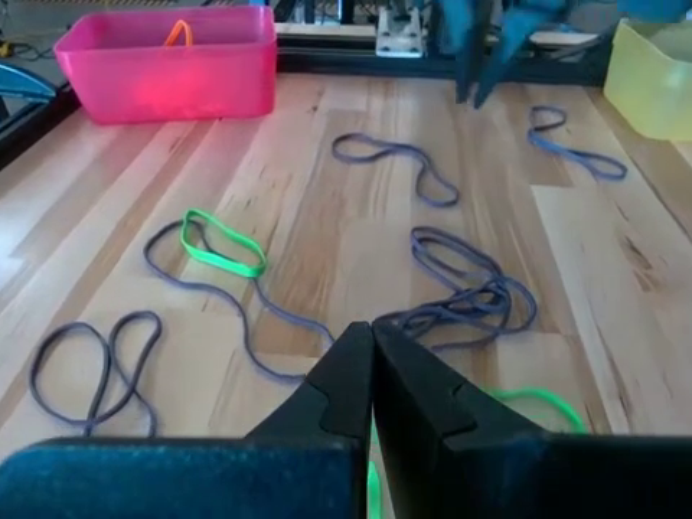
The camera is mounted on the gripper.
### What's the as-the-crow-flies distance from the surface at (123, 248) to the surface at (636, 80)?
roughly 439 mm

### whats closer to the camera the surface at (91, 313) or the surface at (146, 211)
The surface at (91, 313) is closer.

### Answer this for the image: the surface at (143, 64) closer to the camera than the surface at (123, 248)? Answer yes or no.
No

